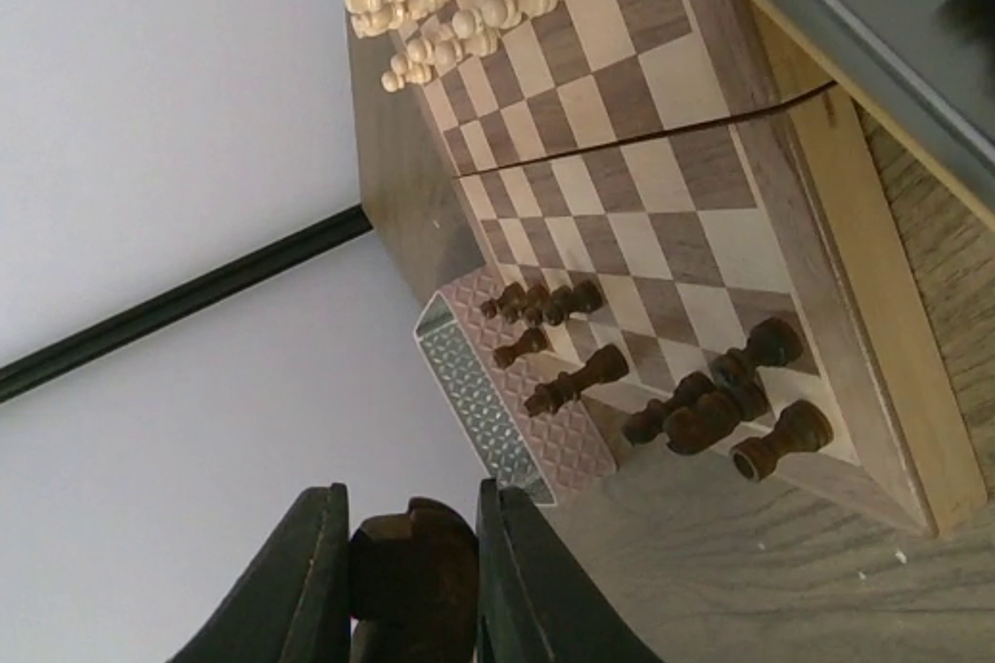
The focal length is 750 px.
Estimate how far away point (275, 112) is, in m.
0.735
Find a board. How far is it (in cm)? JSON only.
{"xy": [645, 50], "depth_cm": 24.7}
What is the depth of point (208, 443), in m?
0.850
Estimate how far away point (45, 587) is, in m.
0.782
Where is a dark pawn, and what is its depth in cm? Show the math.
Location: (802, 432)
Edges: (736, 468), (823, 416)
Size in the image = √((823 - 736)² + (468 - 416)²) = 101 px
Physical size ≈ 3.3 cm
Depth = focal length × physical size / size in the image = 750 × 3.3 / 101 = 24.5 cm
